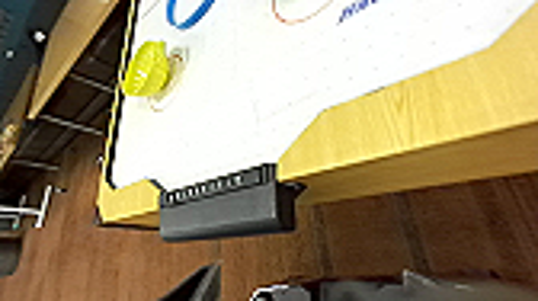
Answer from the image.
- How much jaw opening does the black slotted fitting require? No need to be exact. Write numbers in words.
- Sixty-nine millimetres
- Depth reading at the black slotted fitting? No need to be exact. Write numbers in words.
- Three hundred forty-two millimetres
